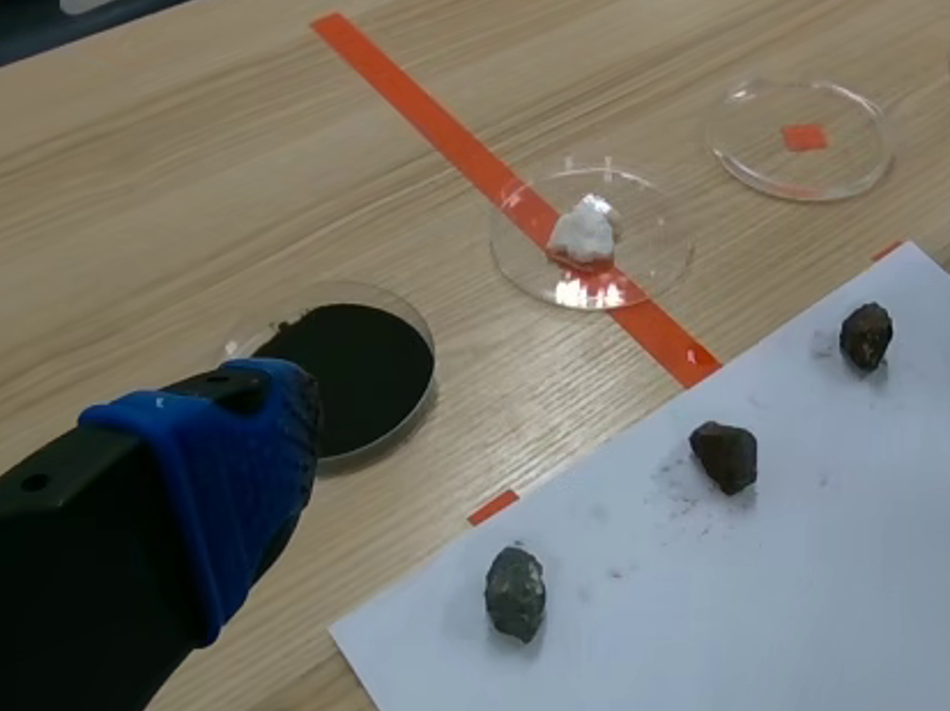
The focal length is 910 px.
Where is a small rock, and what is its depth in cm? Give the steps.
Position in the image: (868, 325)
Edge pixels: (847, 357), (889, 315)
Apparent size = sqrt((889 - 847)^2 + (357 - 315)^2) = 59 px
Real size ≈ 2.3 cm
Distance from the camera = focal length * real size / apparent size = 910 * 2.3 / 59 = 35.5 cm
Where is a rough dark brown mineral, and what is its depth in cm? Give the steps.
Position in the image: (725, 452)
Edge pixels: (707, 421), (749, 484)
Apparent size = sqrt((749 - 707)^2 + (484 - 421)^2) = 76 px
Real size ≈ 2.8 cm
Distance from the camera = focal length * real size / apparent size = 910 * 2.8 / 76 = 33.5 cm
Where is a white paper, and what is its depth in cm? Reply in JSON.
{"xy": [833, 702], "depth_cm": 29.0}
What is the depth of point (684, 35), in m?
0.508
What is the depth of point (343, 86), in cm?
47.7
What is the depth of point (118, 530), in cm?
8.1
